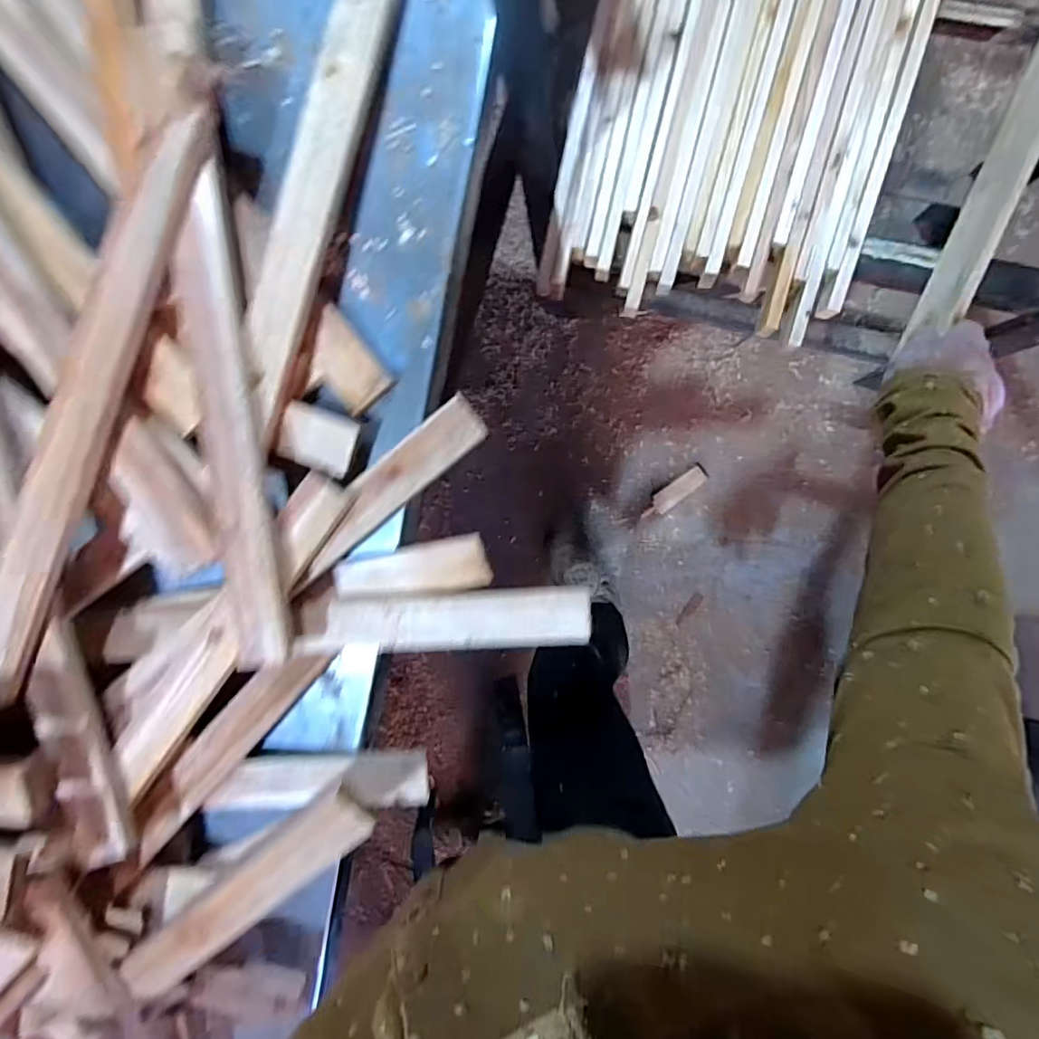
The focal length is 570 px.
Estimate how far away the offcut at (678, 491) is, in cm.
116.3
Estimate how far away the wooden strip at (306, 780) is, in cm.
51.5
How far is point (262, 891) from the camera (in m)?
0.439
